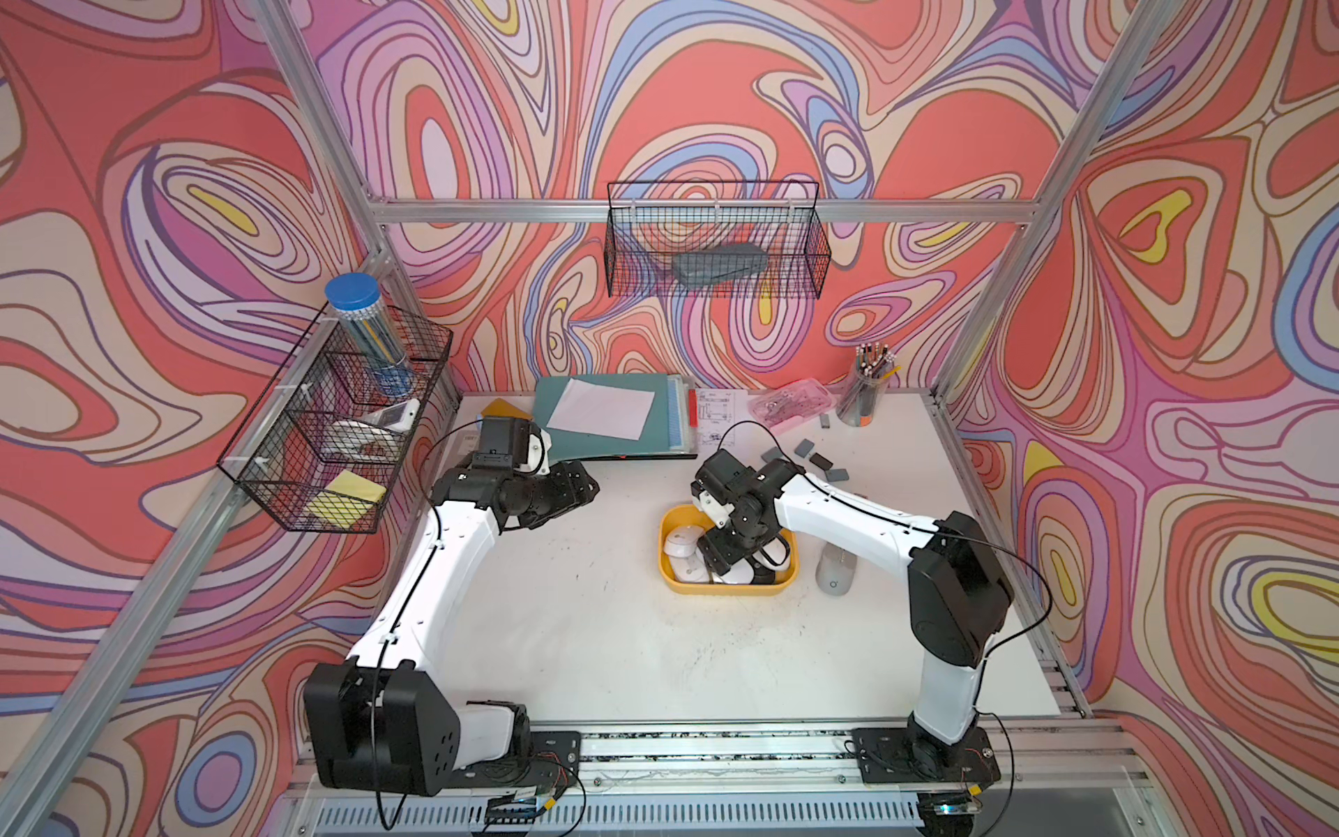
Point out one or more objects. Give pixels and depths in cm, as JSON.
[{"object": "yellow sticky notes", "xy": [349, 497], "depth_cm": 64.1}, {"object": "aluminium base rail", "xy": [635, 781], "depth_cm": 73.5}, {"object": "white tape dispenser", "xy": [375, 434], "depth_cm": 71.8}, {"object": "green folder stack", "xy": [669, 429], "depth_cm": 112.4}, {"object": "dark eraser in basket", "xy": [694, 268], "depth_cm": 90.4}, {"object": "pink plastic clip box", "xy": [784, 406], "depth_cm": 119.5}]
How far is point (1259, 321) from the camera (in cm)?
58.6
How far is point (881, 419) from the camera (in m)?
1.177
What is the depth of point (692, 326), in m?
1.133
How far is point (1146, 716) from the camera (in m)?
0.731
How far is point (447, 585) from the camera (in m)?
0.470
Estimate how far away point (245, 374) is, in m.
0.670
